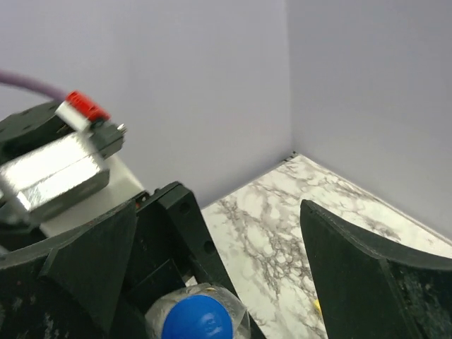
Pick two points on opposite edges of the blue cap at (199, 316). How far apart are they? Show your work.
Actual size ≈ 2.5 cm
Edges: (167, 316), (229, 316)
Apparent size = 229 - 167 = 62 px
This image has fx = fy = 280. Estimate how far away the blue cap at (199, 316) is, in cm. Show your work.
Distance = focal length · actual size / apparent size = 280 · 2.5 / 62 = 11.3 cm
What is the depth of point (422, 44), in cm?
54.5
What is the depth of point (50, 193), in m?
0.116
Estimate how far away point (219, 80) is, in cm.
76.0
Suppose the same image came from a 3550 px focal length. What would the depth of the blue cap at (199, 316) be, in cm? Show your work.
Distance = focal length · actual size / apparent size = 3550 · 2.5 / 62 = 143.1 cm
